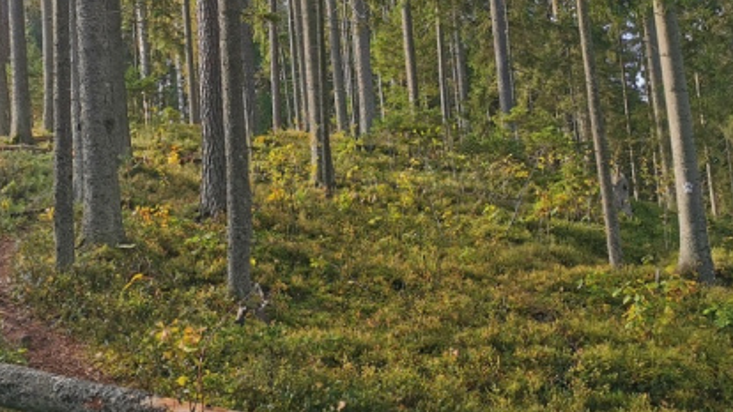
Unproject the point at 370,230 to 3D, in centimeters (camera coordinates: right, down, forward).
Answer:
(3, 43, 1227)

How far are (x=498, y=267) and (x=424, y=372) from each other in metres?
4.05

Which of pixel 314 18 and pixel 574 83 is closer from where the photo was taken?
pixel 314 18

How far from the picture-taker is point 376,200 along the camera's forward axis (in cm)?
1362

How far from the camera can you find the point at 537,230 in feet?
44.6

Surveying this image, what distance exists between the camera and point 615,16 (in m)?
12.5

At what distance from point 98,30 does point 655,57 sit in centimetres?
1325

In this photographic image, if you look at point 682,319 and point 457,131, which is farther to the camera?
point 457,131

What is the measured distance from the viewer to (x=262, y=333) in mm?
8109

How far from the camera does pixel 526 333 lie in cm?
907

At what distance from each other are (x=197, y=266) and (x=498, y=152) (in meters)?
9.18

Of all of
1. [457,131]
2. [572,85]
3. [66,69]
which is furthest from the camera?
[572,85]

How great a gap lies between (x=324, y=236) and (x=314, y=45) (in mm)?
4035

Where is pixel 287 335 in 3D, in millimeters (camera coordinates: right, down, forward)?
(-969, 1533, 8110)

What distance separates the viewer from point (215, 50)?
10.6 meters

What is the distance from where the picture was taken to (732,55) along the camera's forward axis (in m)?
25.0

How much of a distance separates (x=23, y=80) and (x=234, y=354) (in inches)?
468

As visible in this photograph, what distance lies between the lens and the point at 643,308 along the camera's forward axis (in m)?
9.64

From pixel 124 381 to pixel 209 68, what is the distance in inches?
212

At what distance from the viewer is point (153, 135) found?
17.1 meters

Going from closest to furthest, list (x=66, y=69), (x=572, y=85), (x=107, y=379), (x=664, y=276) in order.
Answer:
(x=107, y=379) < (x=66, y=69) < (x=664, y=276) < (x=572, y=85)

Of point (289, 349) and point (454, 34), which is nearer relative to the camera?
point (289, 349)

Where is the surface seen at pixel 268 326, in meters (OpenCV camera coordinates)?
(-1.25, 1.49, 8.40)
